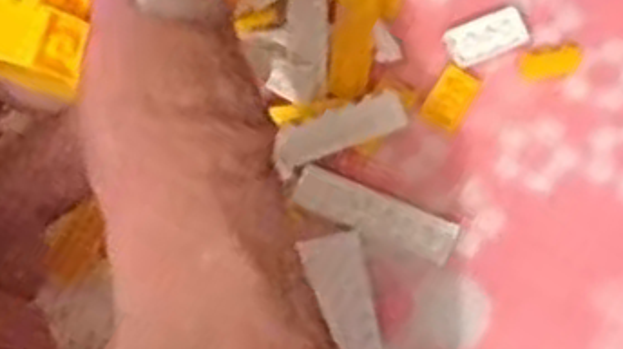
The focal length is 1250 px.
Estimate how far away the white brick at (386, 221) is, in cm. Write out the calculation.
Edge pixels: (293, 183), (454, 250)
Physical span ≈ 3.4 cm
Span in the image = √((454 − 293)² + (250 − 183)²) = 174 px
Distance from the camera = focal length × physical span ÷ span in the image = 1250 × 3.4 ÷ 174 = 24.4 cm
